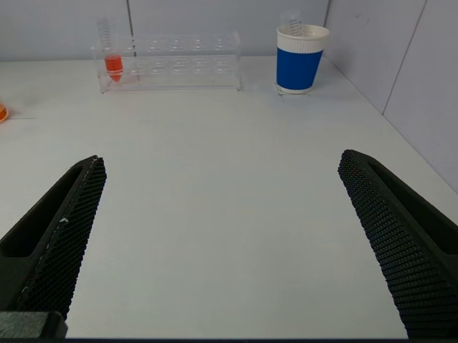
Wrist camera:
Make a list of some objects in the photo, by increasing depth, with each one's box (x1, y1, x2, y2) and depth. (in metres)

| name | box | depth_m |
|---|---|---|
| blue paper cup | [276, 24, 330, 94] | 0.459 |
| clear plastic tube | [97, 17, 123, 82] | 0.511 |
| clear plastic container | [93, 32, 241, 93] | 0.573 |
| clear plastic tube | [281, 10, 303, 37] | 0.629 |

